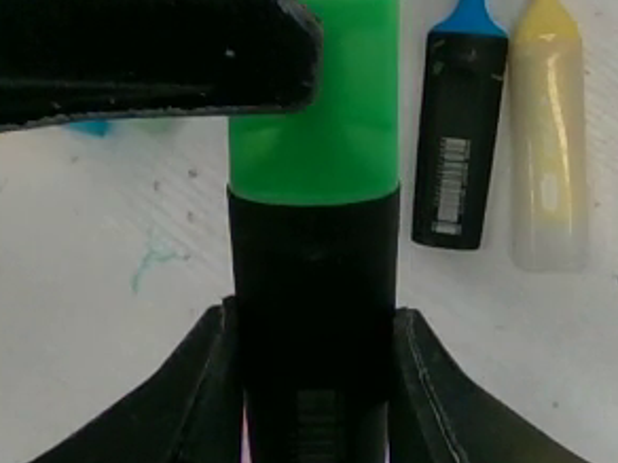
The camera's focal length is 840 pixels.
**What distance separates pixel <185, 132> from the camera? In cm, please. Digits only.**
31.7

**does pixel <492, 155> sit further than 42 centimetres away from the lens
Return a boolean.**
False

**Which one is more in the foreground, pixel <566, 172> or pixel <134, 174>?**
pixel <566, 172>

**How far back from the lens is pixel <79, 218>? In cm, please. Digits only.**
33.0

